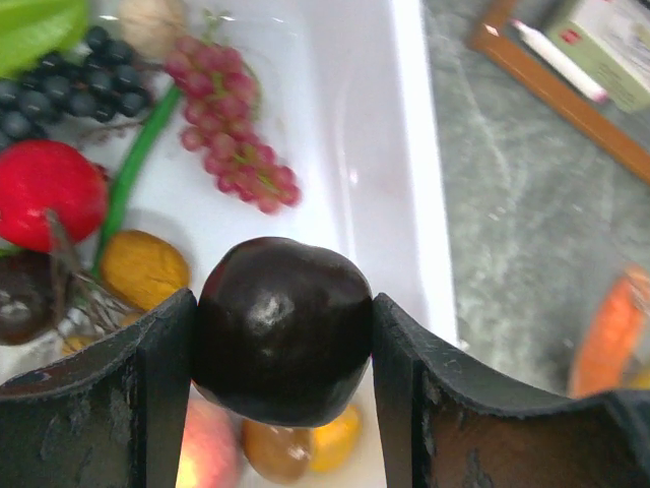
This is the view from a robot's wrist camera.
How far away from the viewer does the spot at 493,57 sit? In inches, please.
approx. 15.6 in
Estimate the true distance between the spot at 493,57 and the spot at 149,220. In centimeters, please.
approx. 32.7 cm
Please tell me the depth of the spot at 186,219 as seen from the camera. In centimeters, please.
approx. 34.2 cm
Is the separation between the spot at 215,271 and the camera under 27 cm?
yes
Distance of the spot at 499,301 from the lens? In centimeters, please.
approx. 41.3 cm
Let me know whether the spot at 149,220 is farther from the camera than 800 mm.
no
